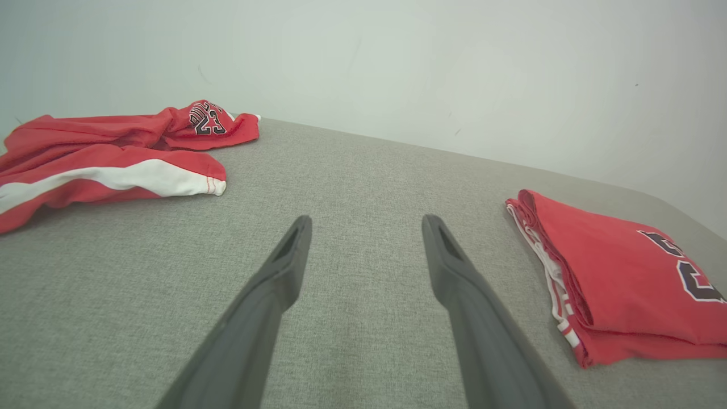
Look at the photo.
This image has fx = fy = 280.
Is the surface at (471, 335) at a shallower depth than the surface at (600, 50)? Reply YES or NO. YES
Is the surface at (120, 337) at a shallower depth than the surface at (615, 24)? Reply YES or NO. YES
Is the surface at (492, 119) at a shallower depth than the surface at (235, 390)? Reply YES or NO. NO
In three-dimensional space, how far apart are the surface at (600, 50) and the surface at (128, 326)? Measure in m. ~0.870 metres
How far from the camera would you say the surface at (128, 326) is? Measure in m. ~0.164 metres
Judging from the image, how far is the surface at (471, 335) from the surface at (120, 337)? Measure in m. ~0.204 metres
